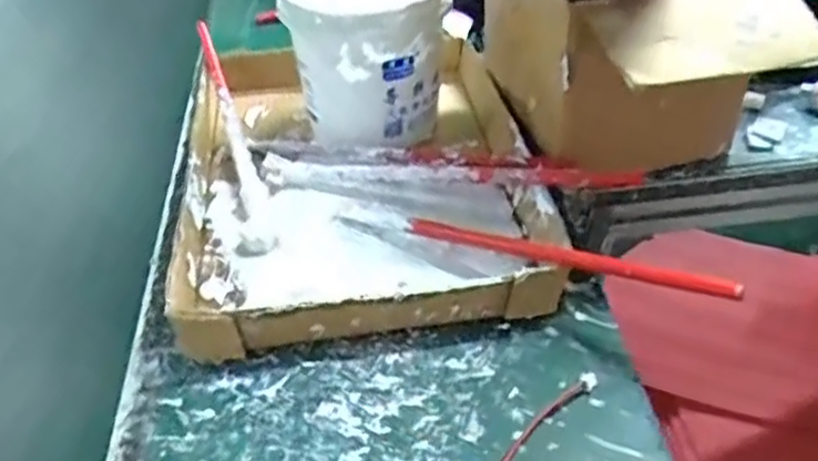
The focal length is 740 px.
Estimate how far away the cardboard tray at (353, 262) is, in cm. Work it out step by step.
Opposite edges: (174, 234), (568, 234)
True size ≈ 29.2 cm
Size in the image = 568 - 174 = 394 px
Depth = focal length * true size / size in the image = 740 * 29.2 / 394 = 54.8 cm
